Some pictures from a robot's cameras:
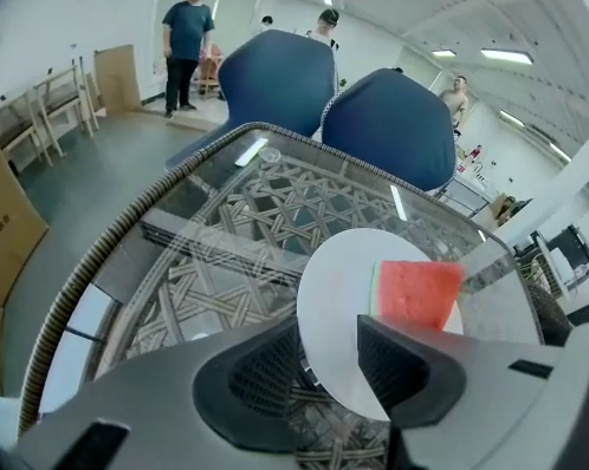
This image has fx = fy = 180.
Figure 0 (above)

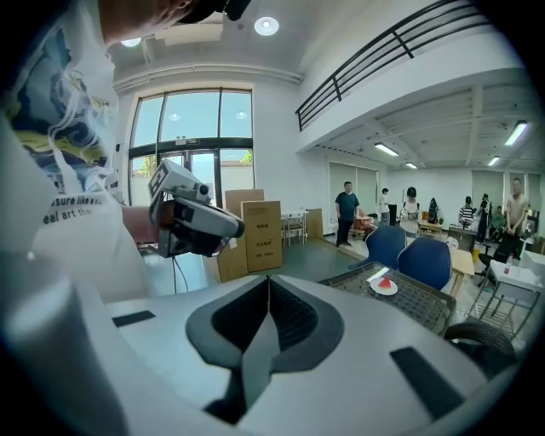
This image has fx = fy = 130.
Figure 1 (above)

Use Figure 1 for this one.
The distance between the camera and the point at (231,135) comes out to 305 centimetres.
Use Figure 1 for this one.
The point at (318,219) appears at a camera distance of 377 centimetres.
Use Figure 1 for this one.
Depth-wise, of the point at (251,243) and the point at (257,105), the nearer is the point at (251,243).
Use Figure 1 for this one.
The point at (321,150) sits 367 centimetres from the camera.
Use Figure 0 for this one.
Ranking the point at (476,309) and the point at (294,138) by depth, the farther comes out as the point at (294,138).
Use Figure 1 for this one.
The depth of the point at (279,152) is 330 centimetres.
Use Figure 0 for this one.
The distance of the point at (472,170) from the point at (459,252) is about 167 centimetres.
